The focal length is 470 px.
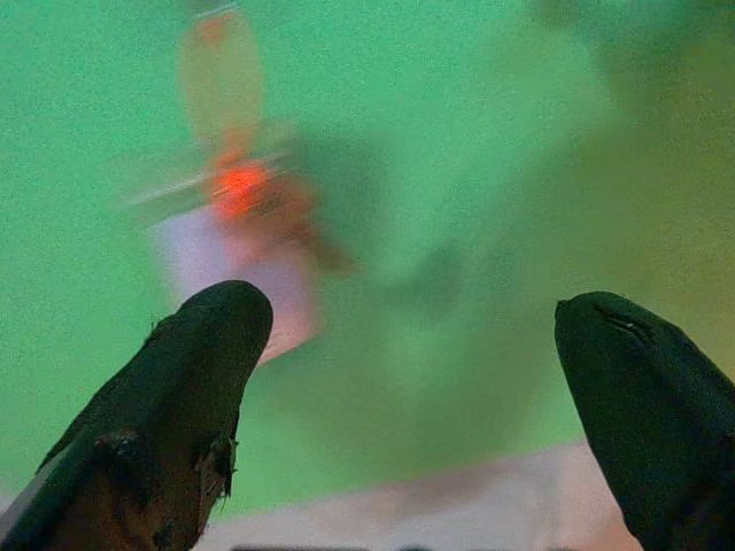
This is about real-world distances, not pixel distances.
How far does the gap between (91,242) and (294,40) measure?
0.103 meters

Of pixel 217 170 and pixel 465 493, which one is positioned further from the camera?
pixel 465 493

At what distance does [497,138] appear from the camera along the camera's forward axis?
0.178 meters

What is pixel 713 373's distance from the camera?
0.066m

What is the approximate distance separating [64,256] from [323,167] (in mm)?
102

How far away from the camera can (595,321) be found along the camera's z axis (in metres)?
0.084

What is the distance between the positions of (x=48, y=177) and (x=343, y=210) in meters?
0.102

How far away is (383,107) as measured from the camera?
0.164m

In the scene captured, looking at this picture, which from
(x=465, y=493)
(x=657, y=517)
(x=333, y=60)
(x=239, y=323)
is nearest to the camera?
(x=657, y=517)

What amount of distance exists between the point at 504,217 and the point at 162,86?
13.9 cm

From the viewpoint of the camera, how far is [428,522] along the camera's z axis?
14.22 inches

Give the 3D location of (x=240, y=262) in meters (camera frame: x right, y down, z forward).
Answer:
(-0.050, -0.005, 0.177)

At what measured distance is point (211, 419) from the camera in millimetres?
71

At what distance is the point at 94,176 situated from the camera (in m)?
0.157

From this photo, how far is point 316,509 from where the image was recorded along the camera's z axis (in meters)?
0.315

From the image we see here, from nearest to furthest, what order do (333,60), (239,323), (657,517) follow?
(657,517), (239,323), (333,60)

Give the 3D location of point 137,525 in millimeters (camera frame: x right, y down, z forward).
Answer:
(-29, 31, 58)

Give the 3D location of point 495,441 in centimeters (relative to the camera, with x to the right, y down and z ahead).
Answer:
(8.1, 10.9, 30.4)

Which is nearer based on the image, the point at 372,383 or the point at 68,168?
the point at 68,168

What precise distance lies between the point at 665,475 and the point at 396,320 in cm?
16.1

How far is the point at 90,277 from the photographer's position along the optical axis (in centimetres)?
17.8

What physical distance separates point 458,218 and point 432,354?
7.9cm
